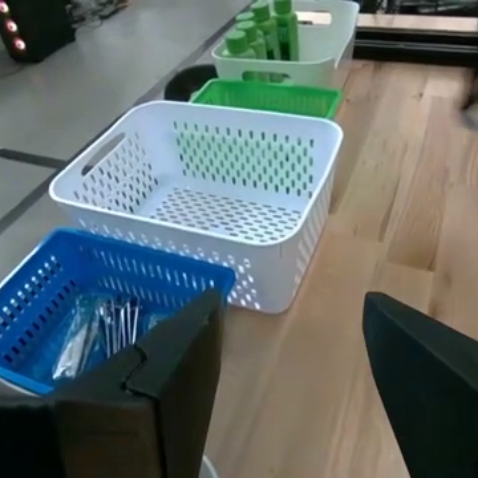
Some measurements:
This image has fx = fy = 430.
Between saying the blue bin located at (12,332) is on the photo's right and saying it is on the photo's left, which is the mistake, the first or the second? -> The first
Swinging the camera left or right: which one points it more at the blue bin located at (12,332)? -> Left
